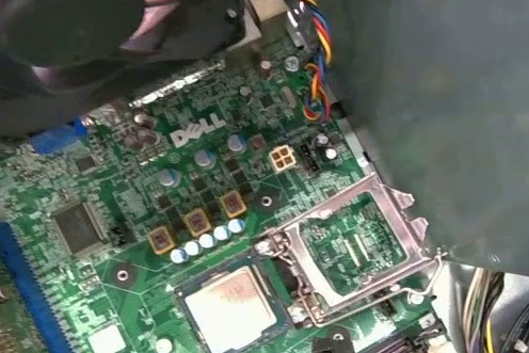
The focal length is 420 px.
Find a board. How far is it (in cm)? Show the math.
Position in the image: (135, 178)
Endpoints: (55, 312), (368, 166)
Apparent span = sqrt((368 - 55)^2 + (312 - 166)^2) = 345 px
Actual span: about 16.5 cm
Depth = focal length * actual span / apparent span = 420 * 16.5 / 345 = 20.1 cm
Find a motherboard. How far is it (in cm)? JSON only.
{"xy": [164, 247], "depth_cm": 19.3}
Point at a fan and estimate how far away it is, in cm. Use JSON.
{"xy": [67, 32], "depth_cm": 10.7}
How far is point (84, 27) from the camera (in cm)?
10.8
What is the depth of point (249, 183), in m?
0.21
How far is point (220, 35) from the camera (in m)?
0.15
